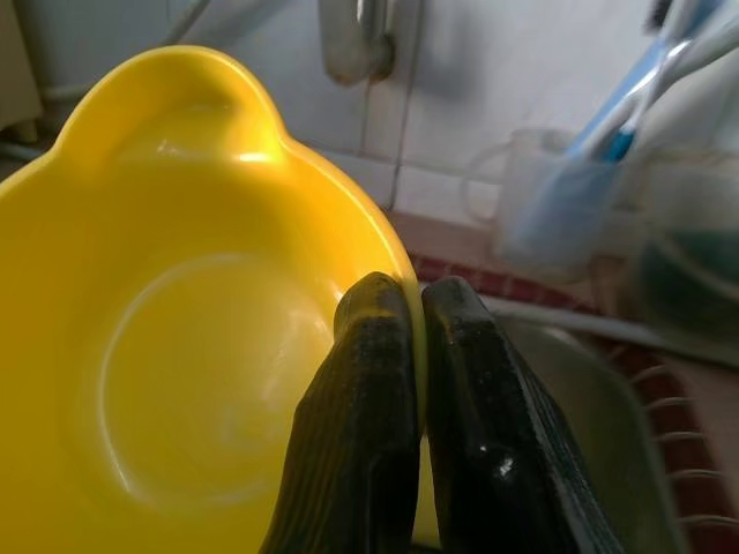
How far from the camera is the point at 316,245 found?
0.127m

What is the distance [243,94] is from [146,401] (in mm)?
90

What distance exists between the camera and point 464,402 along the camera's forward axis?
6.2 cm

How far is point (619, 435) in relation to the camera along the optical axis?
0.227 meters

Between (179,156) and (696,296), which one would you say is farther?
(696,296)

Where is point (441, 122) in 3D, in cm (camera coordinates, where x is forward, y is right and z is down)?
(33.3, 5.2, -10.6)

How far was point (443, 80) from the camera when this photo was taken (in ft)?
1.047

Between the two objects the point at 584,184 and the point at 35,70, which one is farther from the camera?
the point at 35,70

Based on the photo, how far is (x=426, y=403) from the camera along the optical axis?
7.4cm

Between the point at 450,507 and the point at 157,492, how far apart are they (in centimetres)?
9.9

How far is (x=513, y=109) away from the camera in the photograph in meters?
0.315

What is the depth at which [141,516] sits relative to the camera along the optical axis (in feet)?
0.406

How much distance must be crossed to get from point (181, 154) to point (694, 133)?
30.9 centimetres

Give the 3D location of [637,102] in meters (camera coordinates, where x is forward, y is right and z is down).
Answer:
(0.228, 0.133, -0.083)

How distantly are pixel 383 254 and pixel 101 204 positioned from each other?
0.084m

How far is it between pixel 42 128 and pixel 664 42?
0.466 meters

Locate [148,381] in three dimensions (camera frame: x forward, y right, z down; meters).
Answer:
(0.135, -0.064, 0.032)

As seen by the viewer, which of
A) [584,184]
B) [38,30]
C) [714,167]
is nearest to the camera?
[714,167]

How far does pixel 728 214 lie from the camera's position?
0.208 metres

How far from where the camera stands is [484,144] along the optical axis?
0.331 metres

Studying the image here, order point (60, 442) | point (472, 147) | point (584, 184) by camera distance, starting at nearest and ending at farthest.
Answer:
point (60, 442) → point (584, 184) → point (472, 147)

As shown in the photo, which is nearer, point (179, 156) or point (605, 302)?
point (179, 156)

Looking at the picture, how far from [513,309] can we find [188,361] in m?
0.192
